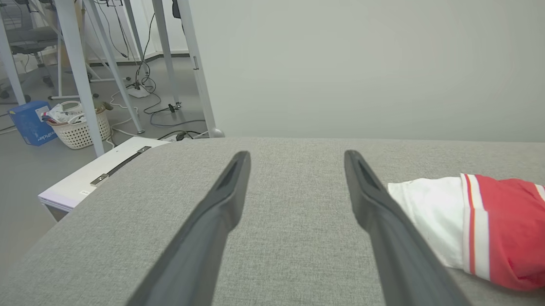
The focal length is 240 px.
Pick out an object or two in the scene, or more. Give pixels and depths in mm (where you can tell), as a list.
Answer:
- blue box (29, 124): 1184 mm
- floor (5, 203)
- plain grey wall (390, 53): 496 mm
- grey fabric cushion (287, 247): 226 mm
- white basket (81, 127): 1132 mm
- garment (517, 228): 171 mm

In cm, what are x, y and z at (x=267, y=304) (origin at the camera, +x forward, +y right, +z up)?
(18.8, -0.4, -11.8)

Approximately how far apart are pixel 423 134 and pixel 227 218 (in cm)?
64.8

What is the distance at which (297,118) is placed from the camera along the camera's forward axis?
25.22 inches

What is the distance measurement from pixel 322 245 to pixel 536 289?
0.172 meters

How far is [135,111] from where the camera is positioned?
1.247m

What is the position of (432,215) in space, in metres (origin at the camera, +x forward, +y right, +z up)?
(0.211, 0.148, -0.059)

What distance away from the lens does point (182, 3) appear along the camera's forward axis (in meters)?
0.540

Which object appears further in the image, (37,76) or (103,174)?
(37,76)

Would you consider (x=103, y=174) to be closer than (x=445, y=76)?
No

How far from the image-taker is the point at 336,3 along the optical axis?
1.532 feet

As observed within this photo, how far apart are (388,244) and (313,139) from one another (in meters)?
0.356

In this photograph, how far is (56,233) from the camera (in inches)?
11.42

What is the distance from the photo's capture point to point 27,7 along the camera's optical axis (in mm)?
1725

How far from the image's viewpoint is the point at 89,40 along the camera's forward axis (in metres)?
2.410

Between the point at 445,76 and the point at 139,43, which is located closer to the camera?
the point at 445,76

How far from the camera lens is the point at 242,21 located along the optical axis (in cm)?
53.0

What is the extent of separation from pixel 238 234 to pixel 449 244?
0.634 ft
